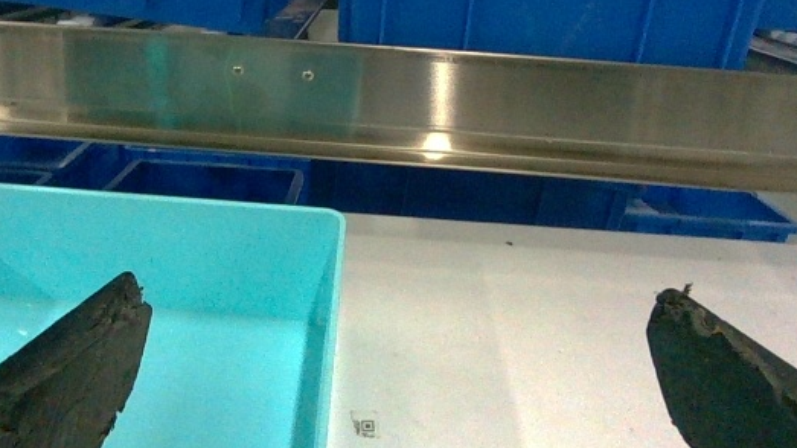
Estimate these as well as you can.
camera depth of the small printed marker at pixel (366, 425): 0.384 m
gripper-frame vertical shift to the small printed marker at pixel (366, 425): down: 0.270 m
